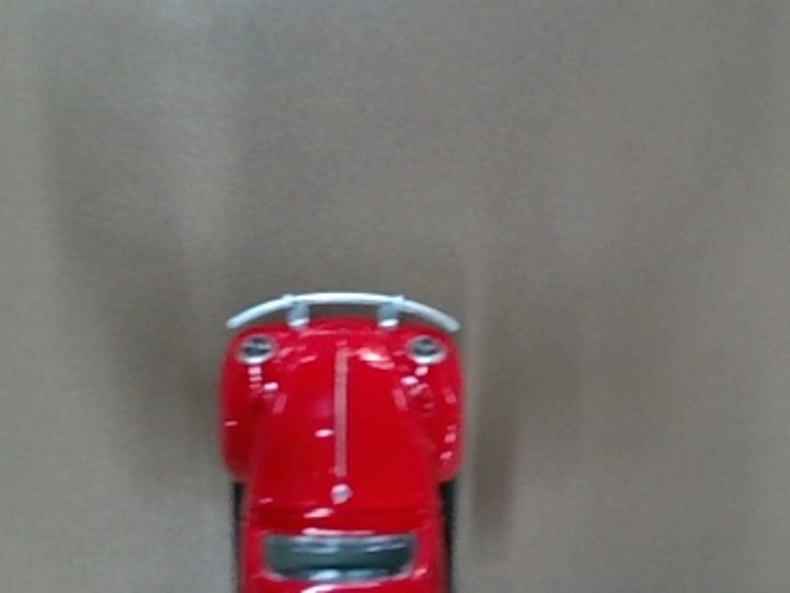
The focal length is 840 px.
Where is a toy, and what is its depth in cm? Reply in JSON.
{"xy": [341, 405], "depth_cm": 14.4}
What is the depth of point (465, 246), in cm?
16.8
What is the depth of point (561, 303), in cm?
17.1
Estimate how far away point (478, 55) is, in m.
0.163
